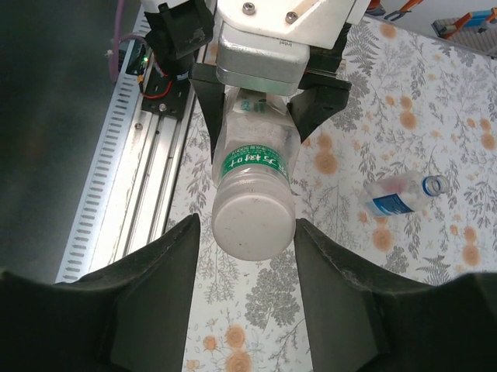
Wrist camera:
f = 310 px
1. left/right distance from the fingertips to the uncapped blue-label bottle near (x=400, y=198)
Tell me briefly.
It's 225mm right.
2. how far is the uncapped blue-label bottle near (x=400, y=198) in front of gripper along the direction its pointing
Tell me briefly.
197mm forward.
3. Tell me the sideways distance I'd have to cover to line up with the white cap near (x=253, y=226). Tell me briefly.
From here, 3mm right.
